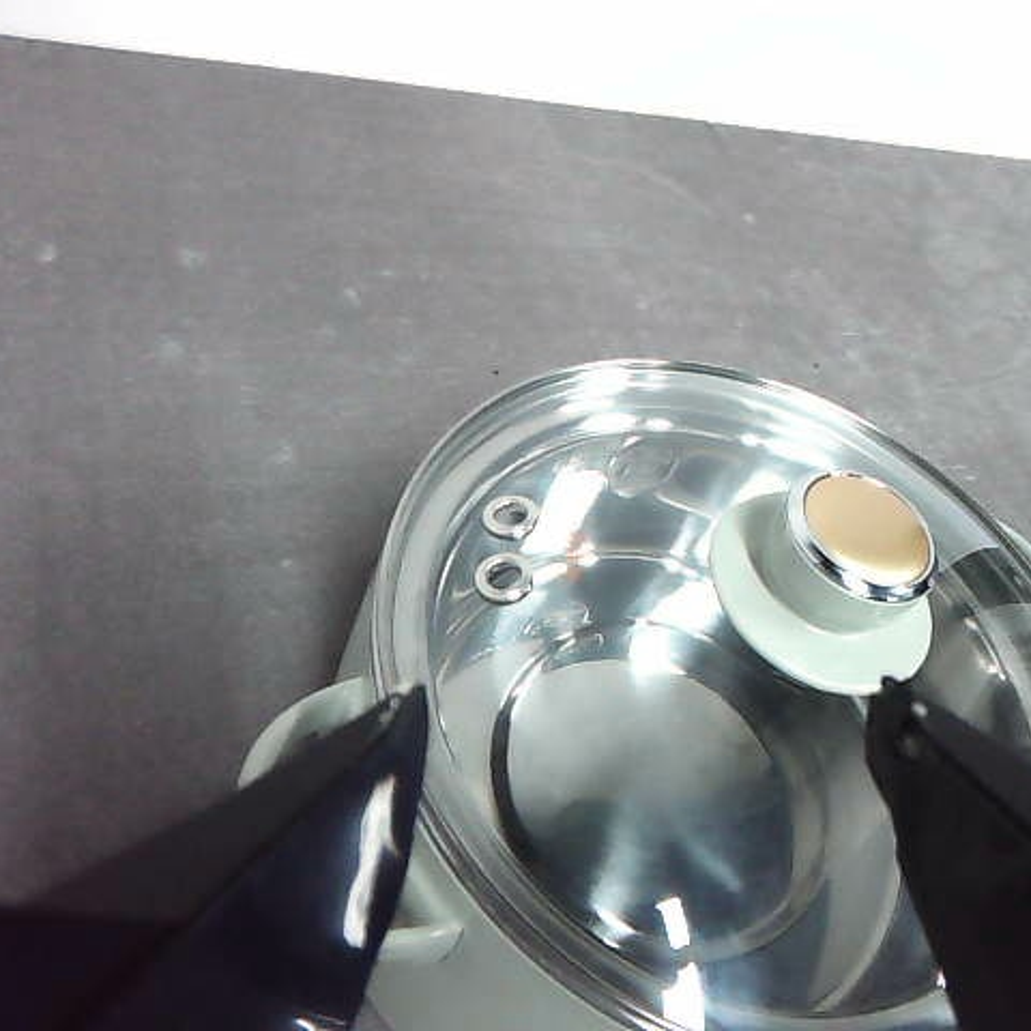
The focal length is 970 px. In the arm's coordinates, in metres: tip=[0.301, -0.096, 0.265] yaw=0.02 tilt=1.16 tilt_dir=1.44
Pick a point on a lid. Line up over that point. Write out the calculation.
Lid: pixel (662, 810)
Going straight down, the gripper lands: below the picture
Offset right in the picture ~ 0.080 m
Offset up in the picture ~ 0.114 m
Picture right, in the arm's axes = (cos(yaw), sin(yaw)) = (cos(0.02), sin(0.02)) = (1.000, 0.020)
Picture up, in the arm's axes = (-sin(yaw), cos(yaw)) = (-0.020, 1.000)
Move = offset right * picture right + offset up * picture up = 0.080 * (1.000, 0.020) + 0.114 * (-0.020, 1.000) = (0.078, 0.116) m
Target = tip + move = (0.301, -0.096) + (0.078, 0.116) = (0.379, 0.020) m
Length of the move = sqrt(0.078**2 + 0.116**2) = 0.140 m
Lined up before moving (within 0.02 m)? 0.140 >= 0.02, so no
